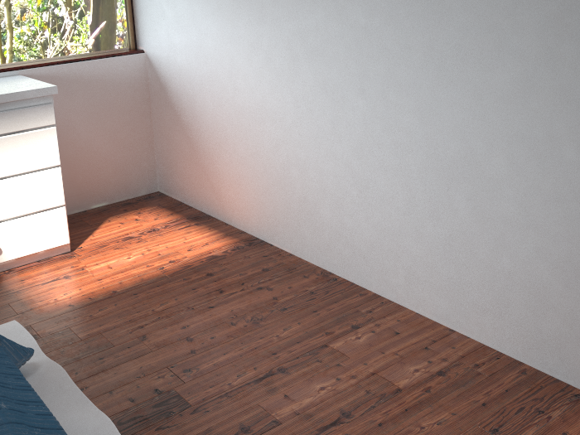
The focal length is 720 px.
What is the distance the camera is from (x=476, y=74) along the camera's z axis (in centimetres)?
247

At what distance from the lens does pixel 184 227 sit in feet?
13.4

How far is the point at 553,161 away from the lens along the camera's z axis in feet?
7.67

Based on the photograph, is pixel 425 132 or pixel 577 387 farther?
pixel 425 132

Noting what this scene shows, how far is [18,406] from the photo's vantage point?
211cm

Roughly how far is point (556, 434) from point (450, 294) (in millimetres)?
678

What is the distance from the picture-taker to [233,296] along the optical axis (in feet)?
10.7

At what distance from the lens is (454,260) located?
280 centimetres

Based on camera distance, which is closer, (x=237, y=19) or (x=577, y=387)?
(x=577, y=387)

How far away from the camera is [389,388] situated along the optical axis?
2.57 meters

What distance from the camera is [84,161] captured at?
171 inches

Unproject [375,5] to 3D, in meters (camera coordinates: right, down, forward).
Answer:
(0.34, -0.82, 2.75)

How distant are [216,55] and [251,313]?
4.66ft

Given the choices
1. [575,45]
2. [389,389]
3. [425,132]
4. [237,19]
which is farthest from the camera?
[237,19]

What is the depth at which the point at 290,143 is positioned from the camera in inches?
135

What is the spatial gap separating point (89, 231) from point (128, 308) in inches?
40.5

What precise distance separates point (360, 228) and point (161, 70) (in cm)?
179

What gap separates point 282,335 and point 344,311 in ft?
1.01

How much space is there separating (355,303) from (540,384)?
837 millimetres

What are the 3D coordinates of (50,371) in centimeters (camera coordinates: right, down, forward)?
(-87, 55, 273)

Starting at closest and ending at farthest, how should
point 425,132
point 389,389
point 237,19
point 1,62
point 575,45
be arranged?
point 575,45
point 389,389
point 425,132
point 237,19
point 1,62

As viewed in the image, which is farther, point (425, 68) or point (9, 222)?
point (9, 222)

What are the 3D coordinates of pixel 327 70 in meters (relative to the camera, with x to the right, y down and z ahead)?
(0.16, -0.63, 3.08)
